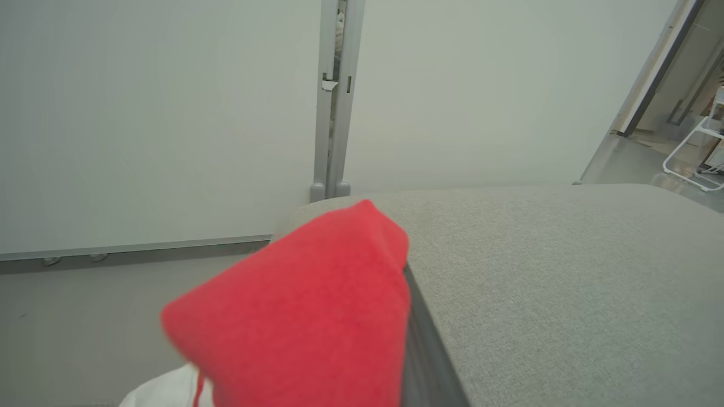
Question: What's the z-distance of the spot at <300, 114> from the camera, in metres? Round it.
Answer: 0.63

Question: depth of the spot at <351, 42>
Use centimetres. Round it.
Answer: 57

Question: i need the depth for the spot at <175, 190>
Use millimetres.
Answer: 640

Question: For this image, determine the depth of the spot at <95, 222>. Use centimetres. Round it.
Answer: 63

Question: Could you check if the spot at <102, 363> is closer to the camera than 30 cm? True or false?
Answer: false

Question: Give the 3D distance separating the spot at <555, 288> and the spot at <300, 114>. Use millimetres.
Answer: 583

